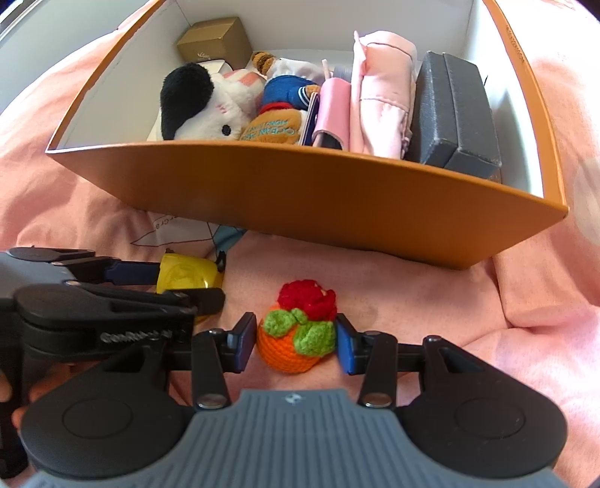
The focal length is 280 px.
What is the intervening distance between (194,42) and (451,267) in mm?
309

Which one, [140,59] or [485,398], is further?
[140,59]

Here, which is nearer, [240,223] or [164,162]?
[164,162]

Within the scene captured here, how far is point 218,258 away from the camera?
8.40 inches

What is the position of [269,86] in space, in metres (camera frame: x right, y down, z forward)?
(-0.020, -0.122, 0.180)

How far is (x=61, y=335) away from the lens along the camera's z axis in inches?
2.94

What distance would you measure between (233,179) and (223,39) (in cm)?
20.1

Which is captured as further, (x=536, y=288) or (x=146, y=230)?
(x=146, y=230)

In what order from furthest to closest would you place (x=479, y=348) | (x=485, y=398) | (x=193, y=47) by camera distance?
(x=193, y=47) → (x=479, y=348) → (x=485, y=398)

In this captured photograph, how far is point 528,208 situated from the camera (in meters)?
0.07

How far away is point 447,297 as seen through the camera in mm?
156

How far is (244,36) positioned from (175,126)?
18.1cm

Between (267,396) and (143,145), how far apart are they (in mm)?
109

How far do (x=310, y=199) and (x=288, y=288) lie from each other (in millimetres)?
45

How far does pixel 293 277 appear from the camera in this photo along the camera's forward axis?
18.3 centimetres

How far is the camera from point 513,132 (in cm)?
10.5

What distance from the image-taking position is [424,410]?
51 millimetres

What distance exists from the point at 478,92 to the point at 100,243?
0.30 meters

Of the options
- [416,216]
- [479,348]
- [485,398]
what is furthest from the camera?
[479,348]

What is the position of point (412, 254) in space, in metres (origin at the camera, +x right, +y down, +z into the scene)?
(0.072, 0.001, 0.165)

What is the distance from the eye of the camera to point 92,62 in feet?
0.71

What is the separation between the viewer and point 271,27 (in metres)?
0.23

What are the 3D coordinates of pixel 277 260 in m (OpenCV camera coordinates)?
(-0.013, 0.006, 0.193)
